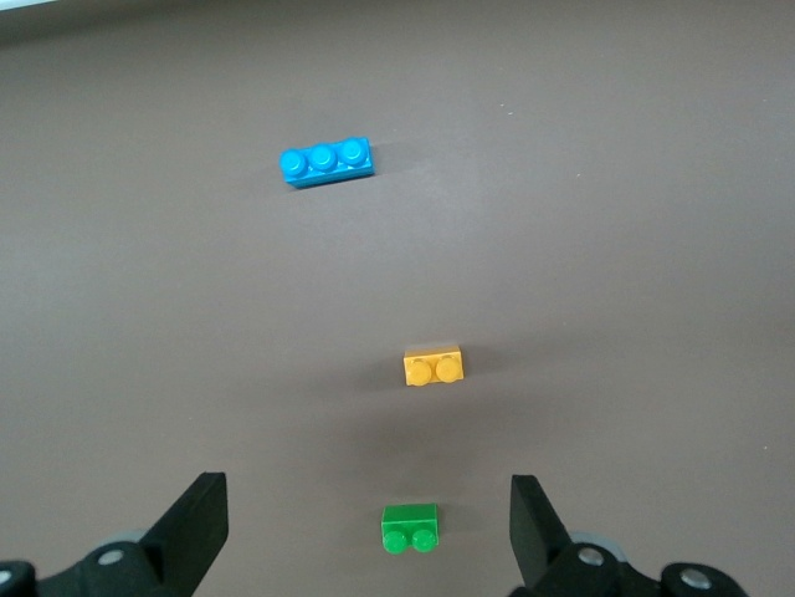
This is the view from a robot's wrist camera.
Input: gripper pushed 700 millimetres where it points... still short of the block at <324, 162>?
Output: no
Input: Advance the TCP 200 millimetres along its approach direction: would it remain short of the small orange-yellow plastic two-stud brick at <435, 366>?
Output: yes
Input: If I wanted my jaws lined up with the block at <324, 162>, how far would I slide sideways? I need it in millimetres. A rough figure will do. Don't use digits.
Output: seventy millimetres to the left
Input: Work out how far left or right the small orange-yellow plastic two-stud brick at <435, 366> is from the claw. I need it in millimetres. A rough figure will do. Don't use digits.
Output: forty-six millimetres to the right
